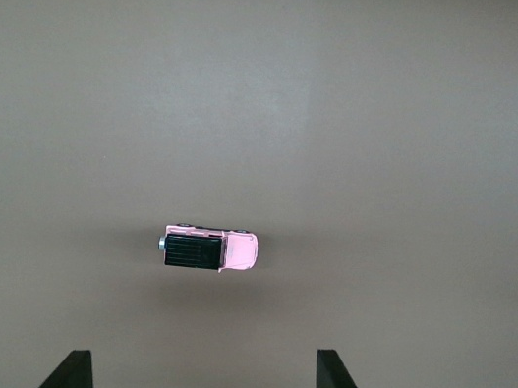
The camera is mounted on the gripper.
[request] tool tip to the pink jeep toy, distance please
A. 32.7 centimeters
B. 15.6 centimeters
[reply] A.
